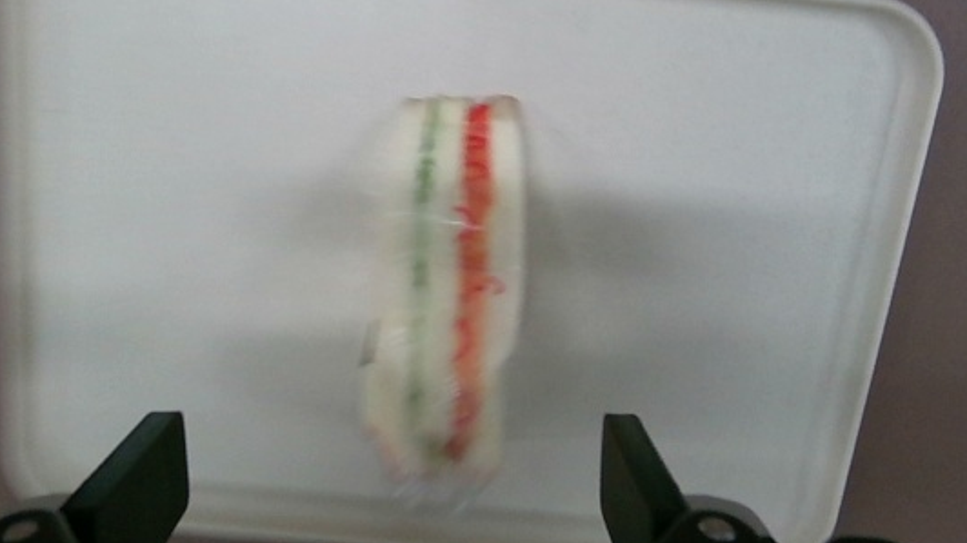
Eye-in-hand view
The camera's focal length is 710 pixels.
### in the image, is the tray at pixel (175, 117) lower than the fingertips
no

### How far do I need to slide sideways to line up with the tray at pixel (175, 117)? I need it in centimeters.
left: 10.3 centimeters

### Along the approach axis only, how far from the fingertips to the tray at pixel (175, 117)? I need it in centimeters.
about 14.5 centimeters

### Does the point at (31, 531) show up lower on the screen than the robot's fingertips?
yes

